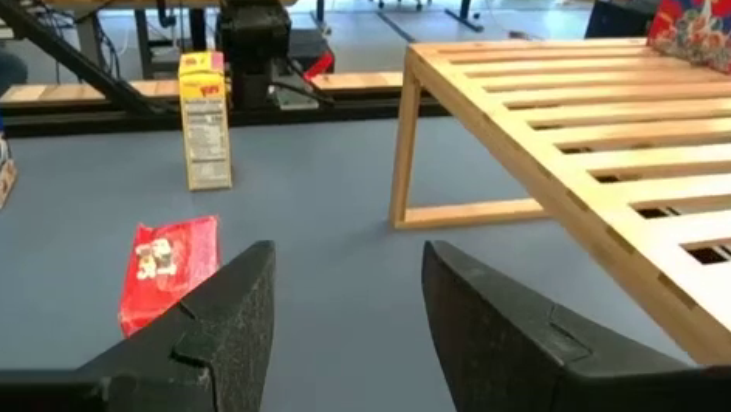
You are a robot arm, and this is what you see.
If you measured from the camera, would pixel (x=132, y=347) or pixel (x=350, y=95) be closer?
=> pixel (x=132, y=347)
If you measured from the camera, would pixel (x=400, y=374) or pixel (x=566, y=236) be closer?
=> pixel (x=400, y=374)
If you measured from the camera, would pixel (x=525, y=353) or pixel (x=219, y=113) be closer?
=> pixel (x=525, y=353)
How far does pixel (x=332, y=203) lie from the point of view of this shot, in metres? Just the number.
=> 0.517
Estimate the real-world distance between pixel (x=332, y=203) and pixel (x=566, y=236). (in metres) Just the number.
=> 0.226
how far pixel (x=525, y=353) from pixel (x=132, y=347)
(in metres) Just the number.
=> 0.051
